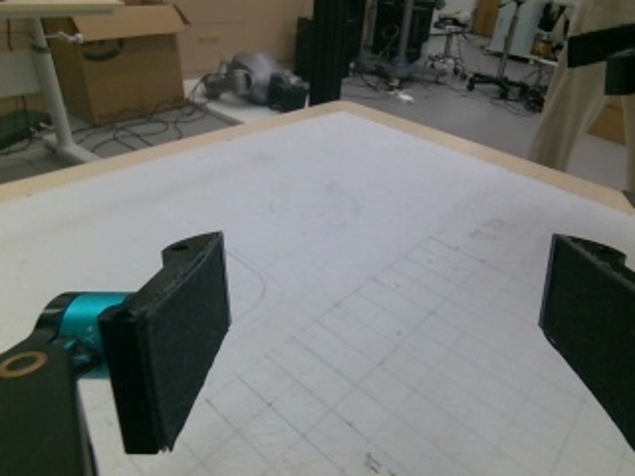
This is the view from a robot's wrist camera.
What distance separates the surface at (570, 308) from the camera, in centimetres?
9.0cm
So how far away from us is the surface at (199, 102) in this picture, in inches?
99.9in
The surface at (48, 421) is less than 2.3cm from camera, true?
no
